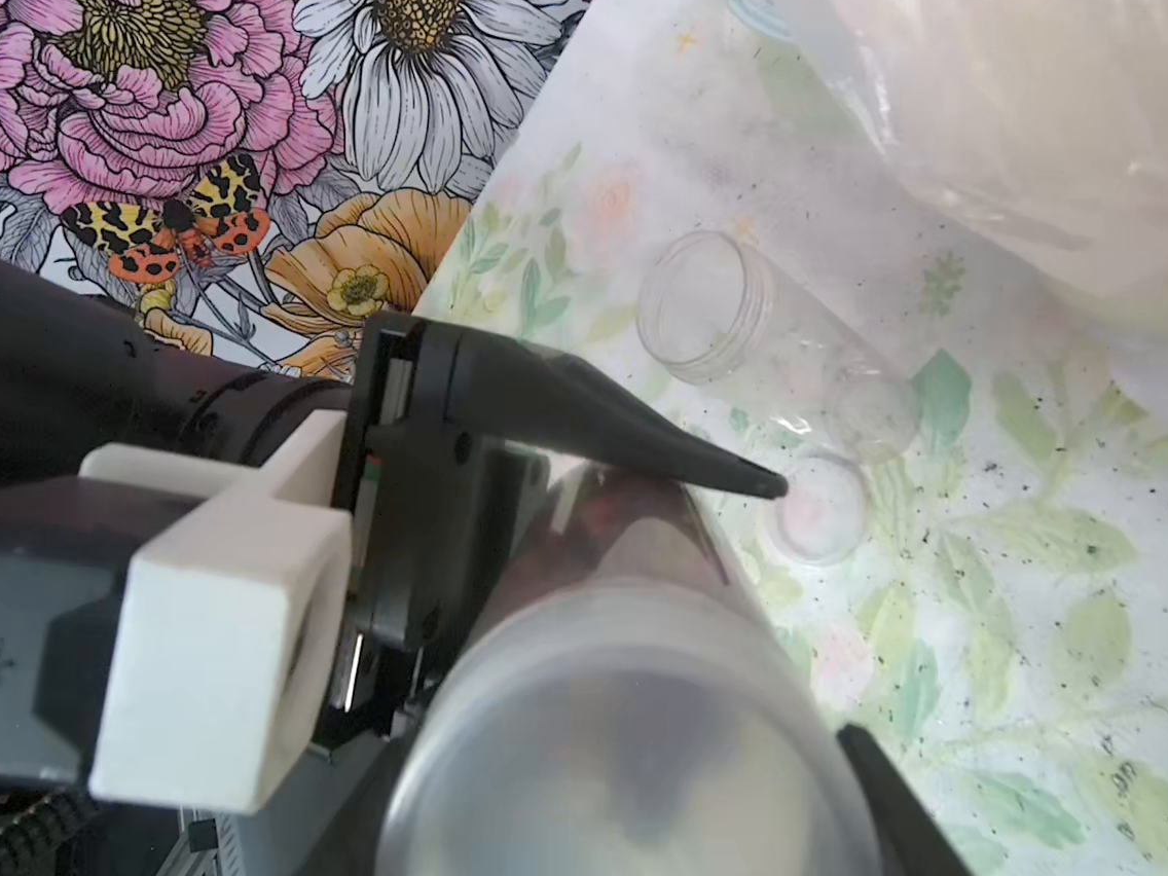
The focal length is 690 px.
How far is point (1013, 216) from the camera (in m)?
0.15
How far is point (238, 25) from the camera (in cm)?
54.4
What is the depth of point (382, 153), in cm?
65.0
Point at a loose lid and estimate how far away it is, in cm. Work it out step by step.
Pixel: (819, 503)
Edge pixels: (778, 502), (868, 518)
Span in pixels = √((868 − 778)² + (518 − 502)²) = 91 px
Real span ≈ 5.0 cm
Depth = focal length × real span / span in pixels = 690 × 5.0 / 91 = 37.9 cm
